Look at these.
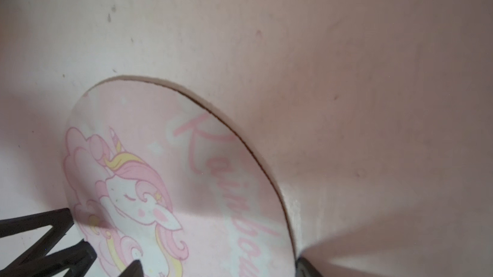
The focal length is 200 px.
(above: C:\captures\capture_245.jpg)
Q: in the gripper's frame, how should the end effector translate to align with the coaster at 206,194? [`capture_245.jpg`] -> 0.4 inches to the left / 0.9 inches up.
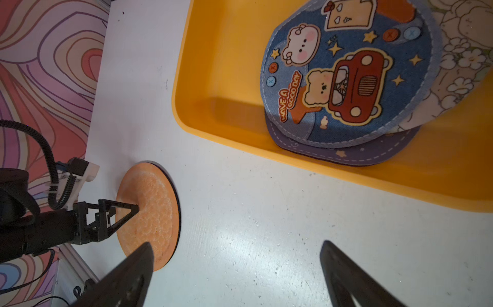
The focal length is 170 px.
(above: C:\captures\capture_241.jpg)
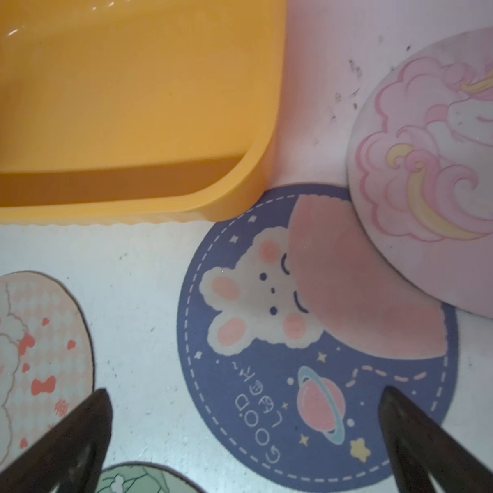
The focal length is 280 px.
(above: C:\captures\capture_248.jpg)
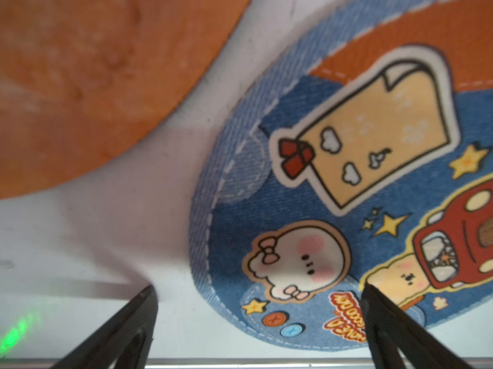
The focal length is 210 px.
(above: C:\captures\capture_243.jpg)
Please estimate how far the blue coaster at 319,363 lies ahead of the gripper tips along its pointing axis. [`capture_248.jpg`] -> 2.5 inches.
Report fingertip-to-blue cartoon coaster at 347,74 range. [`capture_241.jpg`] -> 8.1 inches.
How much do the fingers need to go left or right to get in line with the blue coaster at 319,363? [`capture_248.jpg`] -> 1.7 inches to the right.
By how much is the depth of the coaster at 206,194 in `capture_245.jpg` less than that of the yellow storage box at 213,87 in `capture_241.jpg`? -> 7.7 inches.
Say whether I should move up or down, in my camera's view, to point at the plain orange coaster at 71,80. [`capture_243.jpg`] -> Up.
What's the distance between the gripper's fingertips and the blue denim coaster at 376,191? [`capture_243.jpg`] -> 2.7 inches.
